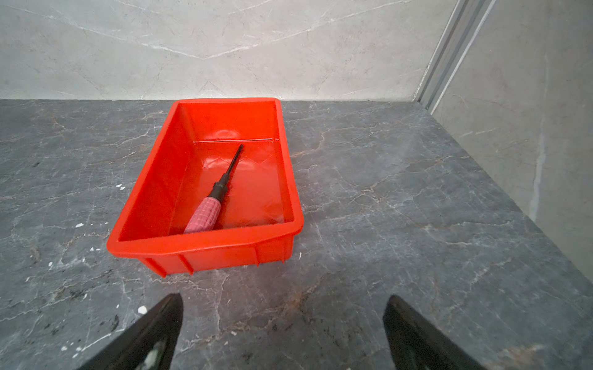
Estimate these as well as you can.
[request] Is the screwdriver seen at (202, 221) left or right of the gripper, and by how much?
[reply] Looks like 7.5 centimetres to the left.
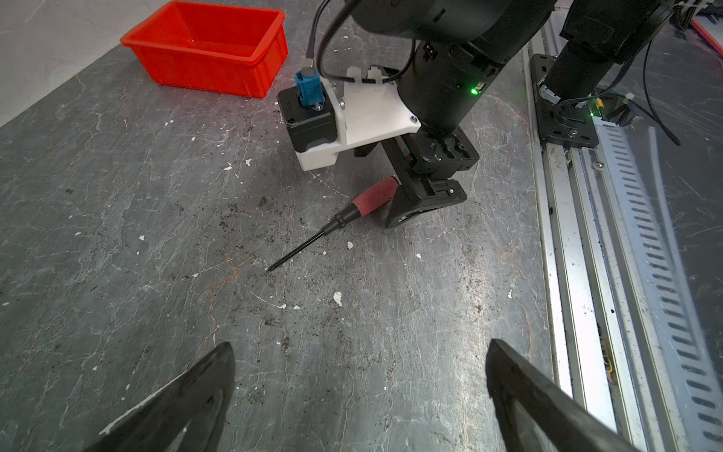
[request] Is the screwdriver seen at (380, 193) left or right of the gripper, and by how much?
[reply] Looks like 2.4 centimetres to the right.
